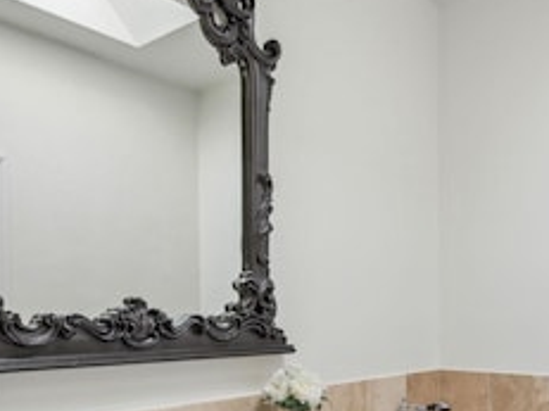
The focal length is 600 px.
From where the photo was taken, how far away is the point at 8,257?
1.32 metres

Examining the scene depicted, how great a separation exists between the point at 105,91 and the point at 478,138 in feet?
5.69

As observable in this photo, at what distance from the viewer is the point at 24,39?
1.45 metres

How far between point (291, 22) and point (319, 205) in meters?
0.61

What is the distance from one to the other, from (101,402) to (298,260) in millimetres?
846

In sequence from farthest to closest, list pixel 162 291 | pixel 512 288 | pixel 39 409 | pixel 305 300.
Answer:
pixel 512 288 → pixel 305 300 → pixel 162 291 → pixel 39 409

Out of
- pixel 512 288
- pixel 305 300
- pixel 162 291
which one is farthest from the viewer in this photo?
pixel 512 288

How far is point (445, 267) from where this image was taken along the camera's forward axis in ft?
8.83

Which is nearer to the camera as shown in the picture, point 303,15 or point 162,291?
point 162,291

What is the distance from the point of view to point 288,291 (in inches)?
78.1

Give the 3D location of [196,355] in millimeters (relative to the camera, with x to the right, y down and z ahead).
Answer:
(-211, 422, 1609)

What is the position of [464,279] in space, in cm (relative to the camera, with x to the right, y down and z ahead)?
(86, 35, 262)

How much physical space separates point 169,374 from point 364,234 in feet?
3.40

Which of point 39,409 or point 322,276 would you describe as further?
point 322,276

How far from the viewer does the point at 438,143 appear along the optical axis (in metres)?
2.83

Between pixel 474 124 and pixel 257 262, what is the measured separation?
1.40m

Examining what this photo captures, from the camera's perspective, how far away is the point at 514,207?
8.30 feet

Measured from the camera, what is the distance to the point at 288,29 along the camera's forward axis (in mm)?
2160

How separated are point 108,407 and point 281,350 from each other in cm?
59

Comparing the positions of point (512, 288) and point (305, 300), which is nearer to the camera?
point (305, 300)

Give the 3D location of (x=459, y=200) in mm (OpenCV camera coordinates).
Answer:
(841, 3, 2706)

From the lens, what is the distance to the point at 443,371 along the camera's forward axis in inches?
102

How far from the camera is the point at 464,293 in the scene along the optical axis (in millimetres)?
2602
